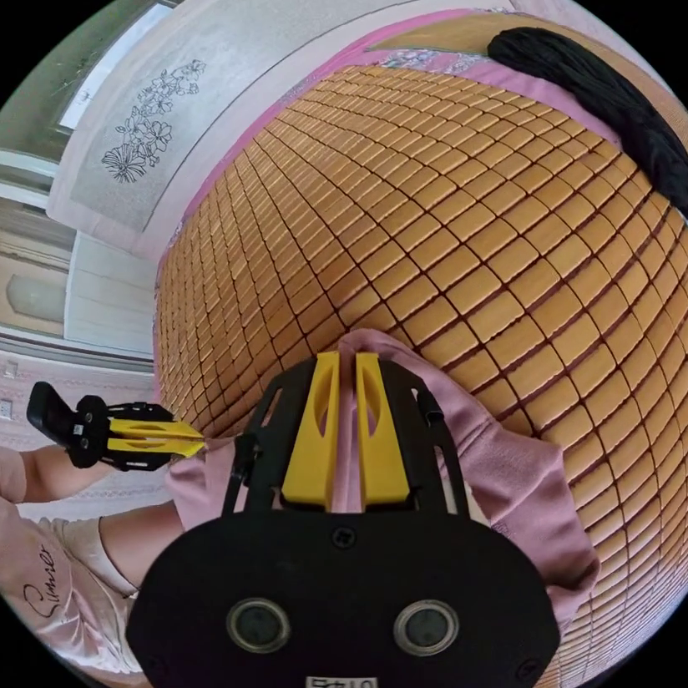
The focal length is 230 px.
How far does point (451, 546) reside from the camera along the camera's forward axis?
0.124ft

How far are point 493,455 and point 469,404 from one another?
35mm

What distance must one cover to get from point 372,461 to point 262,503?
35mm

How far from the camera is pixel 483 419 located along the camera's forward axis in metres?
0.121

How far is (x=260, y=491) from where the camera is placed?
0.185ft

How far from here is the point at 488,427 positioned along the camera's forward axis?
11.8 centimetres

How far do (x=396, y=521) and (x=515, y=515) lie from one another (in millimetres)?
118

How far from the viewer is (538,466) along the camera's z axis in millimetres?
93

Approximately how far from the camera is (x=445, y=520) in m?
0.044

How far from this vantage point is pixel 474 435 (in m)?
0.121

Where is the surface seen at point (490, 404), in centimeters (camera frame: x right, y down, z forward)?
(9.6, 3.9, 13.3)

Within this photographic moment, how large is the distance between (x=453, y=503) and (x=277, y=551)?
49 millimetres

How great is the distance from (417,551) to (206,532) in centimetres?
5.0

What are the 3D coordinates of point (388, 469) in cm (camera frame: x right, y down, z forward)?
(1.3, 3.7, 6.3)

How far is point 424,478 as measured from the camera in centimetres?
5.9

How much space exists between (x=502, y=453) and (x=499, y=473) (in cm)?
1.2

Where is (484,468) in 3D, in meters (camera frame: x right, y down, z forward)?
(0.084, 0.073, 0.112)

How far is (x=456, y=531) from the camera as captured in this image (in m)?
0.041
